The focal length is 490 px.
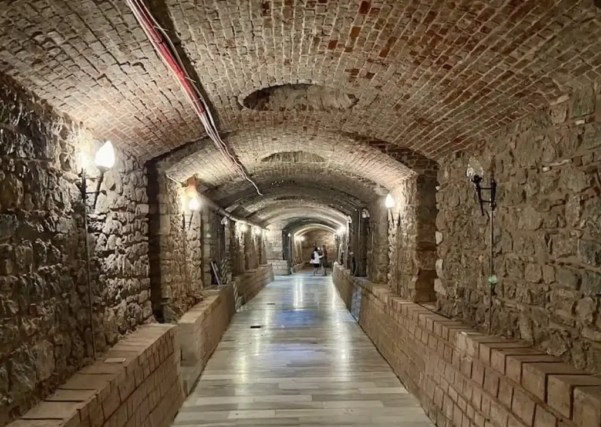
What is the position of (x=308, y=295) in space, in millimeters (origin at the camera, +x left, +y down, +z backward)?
(-227, 2355, -13961)

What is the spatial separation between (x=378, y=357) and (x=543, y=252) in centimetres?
407

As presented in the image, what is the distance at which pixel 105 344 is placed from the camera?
347 cm

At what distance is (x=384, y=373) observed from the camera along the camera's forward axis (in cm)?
591

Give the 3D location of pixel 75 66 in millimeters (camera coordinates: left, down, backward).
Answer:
(1168, -764, -2527)

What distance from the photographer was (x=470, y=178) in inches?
157

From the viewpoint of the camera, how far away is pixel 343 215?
13.5m

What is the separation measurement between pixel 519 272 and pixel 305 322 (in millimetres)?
6492

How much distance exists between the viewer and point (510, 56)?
8.39 feet

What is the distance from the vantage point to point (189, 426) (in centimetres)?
419

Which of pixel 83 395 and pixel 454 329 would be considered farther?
pixel 454 329

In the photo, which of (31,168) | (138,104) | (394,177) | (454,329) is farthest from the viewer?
(394,177)

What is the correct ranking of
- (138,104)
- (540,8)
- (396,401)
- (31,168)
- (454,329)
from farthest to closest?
(396,401) → (454,329) → (138,104) → (31,168) → (540,8)

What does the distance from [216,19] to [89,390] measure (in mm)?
2080

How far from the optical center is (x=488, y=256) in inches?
150

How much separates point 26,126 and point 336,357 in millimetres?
5133

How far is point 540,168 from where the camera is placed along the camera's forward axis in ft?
9.96

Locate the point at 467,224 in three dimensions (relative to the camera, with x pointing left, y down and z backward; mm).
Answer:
(-1473, 98, -4297)

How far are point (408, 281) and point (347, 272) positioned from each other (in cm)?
608

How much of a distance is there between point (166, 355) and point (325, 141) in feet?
9.55

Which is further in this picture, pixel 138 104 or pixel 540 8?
pixel 138 104

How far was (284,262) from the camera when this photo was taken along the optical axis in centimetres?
2188

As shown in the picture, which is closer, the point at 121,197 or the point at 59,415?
the point at 59,415
